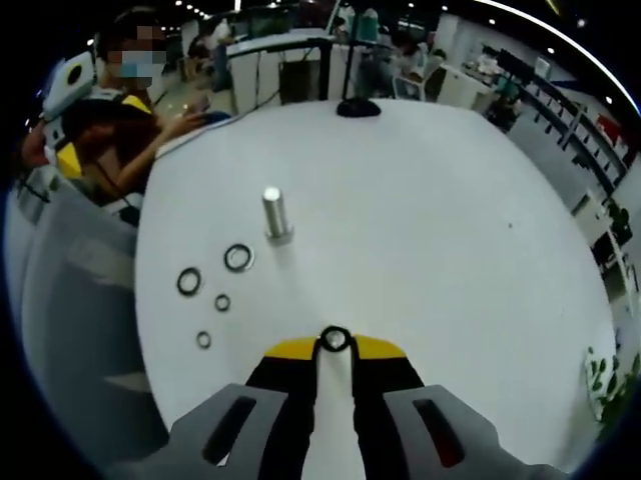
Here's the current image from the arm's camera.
Depth comparison of the surface at 458,129 and the surface at 474,350: the farther is the surface at 458,129.
Depth comparison of the surface at 318,125 and the surface at 273,82: the farther is the surface at 273,82.
Depth comparison of the surface at 439,109 and the surface at 176,100: the farther is the surface at 176,100.
By my estimate, the surface at 464,164 is 0.369m from the camera.
The surface at 458,129 and the surface at 273,82 sit about 1.713m from each other.
